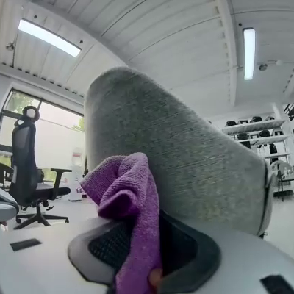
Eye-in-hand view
* **lens-to-point at (x=192, y=57) distance:** 1.9 m
* **the point at (x=215, y=114) camera depth:** 3.4 m
* **line length the point at (x=82, y=79) to the point at (x=250, y=144):** 4.8 m
